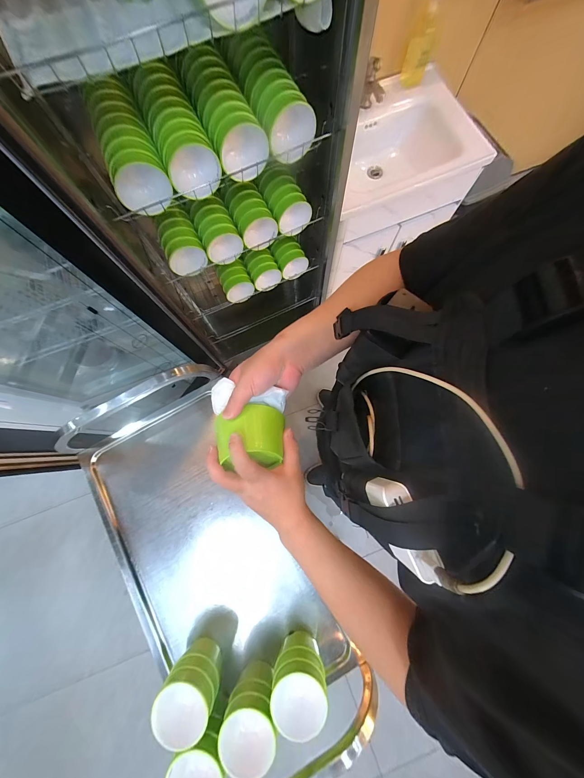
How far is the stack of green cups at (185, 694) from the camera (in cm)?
57.8
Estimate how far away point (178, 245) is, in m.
0.734
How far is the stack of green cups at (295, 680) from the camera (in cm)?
59.1
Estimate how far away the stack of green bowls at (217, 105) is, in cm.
59.7
